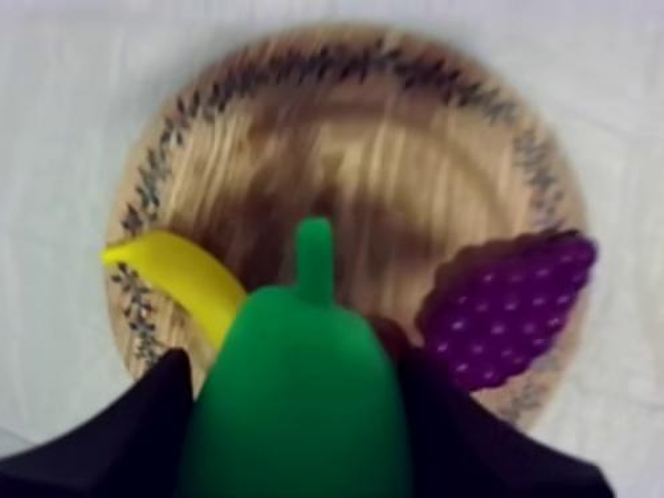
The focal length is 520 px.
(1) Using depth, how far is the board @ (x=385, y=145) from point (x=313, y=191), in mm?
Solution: ~51 millimeters
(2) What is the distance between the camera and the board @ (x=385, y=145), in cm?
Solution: ~30.1 centimeters
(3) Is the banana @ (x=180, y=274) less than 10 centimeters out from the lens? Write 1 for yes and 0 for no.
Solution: 0
